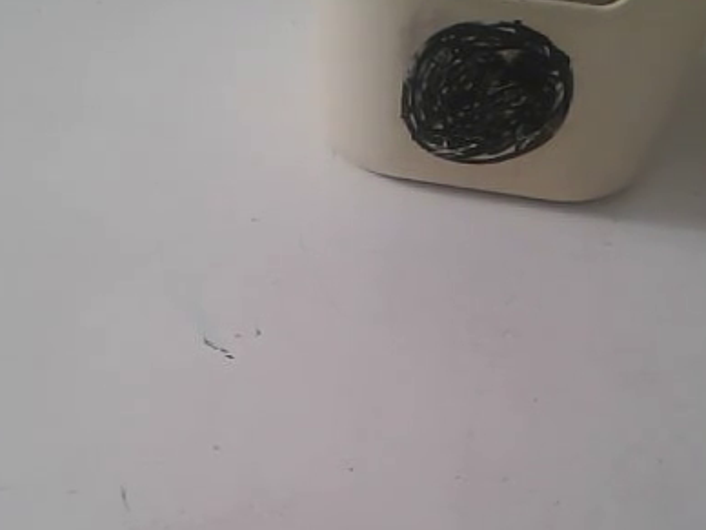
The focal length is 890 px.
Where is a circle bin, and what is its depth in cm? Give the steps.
Pixel: (517, 86)
Endpoints: (322, 88), (677, 88)
Size in pixels = 677 - 322 = 355 px
Physical size ≈ 11.1 cm
Distance from the camera = focal length × physical size / size in pixels = 890 × 11.1 / 355 = 27.8 cm
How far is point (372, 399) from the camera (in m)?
0.26
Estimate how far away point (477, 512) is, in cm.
23.4
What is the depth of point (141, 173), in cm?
31.8
